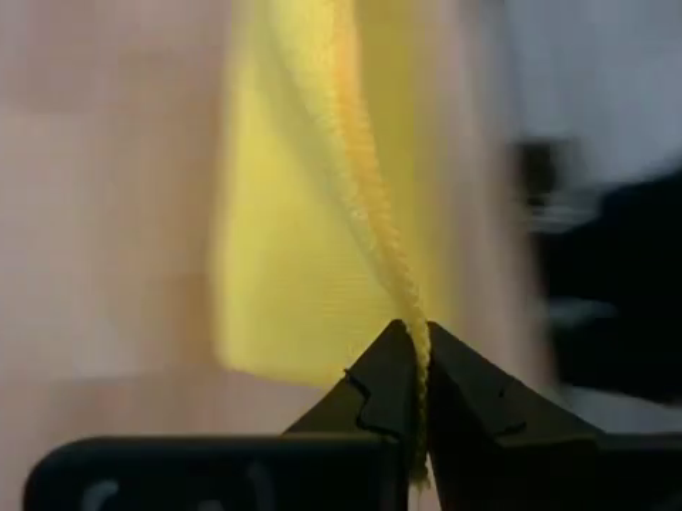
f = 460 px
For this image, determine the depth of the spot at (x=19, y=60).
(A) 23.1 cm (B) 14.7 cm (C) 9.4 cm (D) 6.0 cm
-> (A) 23.1 cm
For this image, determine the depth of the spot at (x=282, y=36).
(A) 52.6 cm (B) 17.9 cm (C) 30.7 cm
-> (C) 30.7 cm
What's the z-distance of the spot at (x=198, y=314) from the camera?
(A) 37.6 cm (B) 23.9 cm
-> (B) 23.9 cm
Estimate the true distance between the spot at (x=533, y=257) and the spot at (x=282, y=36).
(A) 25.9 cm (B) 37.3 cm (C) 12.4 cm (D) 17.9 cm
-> (A) 25.9 cm
